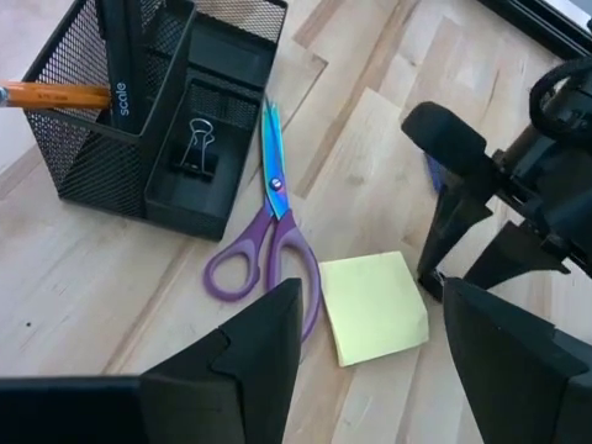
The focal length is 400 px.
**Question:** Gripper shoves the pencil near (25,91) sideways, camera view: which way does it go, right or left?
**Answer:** left

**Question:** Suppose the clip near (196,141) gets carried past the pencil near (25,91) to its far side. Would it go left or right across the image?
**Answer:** left

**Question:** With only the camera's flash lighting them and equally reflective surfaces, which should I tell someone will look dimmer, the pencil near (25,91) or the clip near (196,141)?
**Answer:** the clip

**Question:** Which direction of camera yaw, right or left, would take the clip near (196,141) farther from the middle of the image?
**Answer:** right

